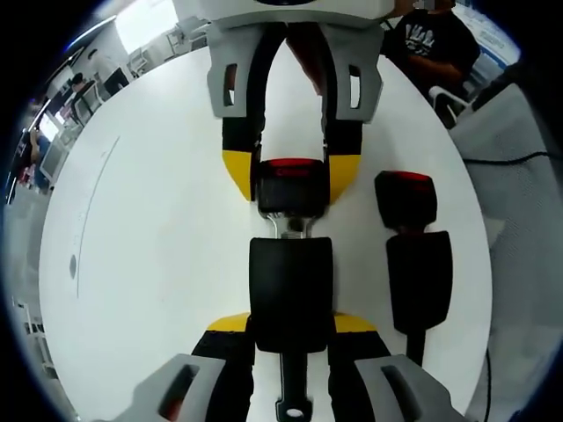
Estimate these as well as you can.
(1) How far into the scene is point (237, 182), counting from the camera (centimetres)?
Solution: 13 centimetres
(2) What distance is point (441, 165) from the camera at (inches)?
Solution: 6 inches
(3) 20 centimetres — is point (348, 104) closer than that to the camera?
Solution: Yes
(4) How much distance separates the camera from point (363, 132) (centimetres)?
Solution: 17 centimetres
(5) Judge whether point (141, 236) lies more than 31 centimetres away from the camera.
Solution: No
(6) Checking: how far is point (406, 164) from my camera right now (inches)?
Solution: 6 inches
